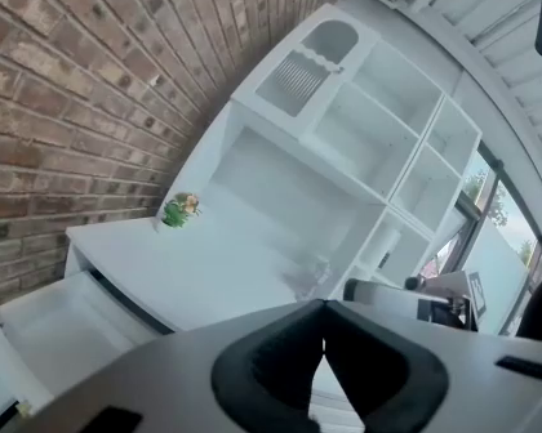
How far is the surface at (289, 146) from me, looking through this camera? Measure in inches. About 30.3 in
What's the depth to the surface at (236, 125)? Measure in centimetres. About 81.4 cm
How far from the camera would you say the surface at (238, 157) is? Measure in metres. About 0.973 m
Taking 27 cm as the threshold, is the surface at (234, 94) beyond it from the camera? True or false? True
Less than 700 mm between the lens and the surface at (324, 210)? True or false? False
